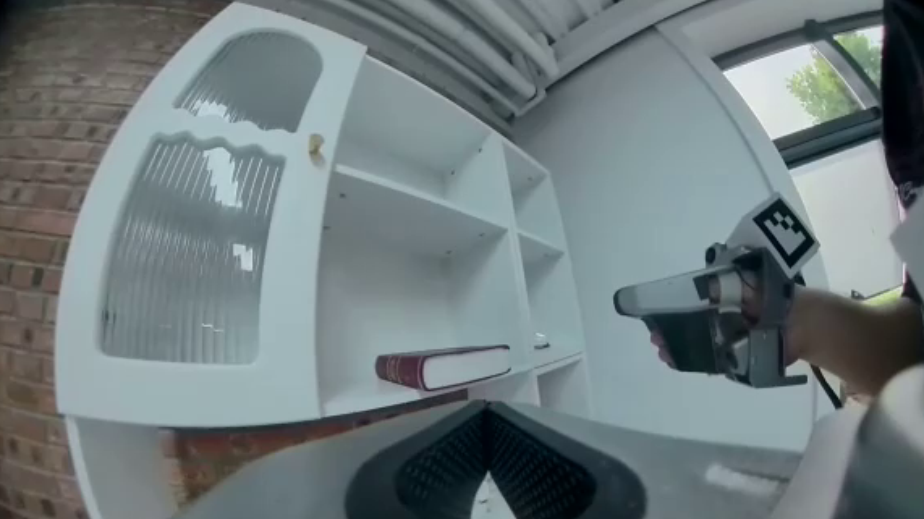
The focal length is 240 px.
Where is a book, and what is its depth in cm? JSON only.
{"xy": [442, 367], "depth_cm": 31.1}
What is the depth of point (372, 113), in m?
0.500
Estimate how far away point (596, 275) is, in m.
0.944
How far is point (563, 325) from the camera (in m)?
0.735
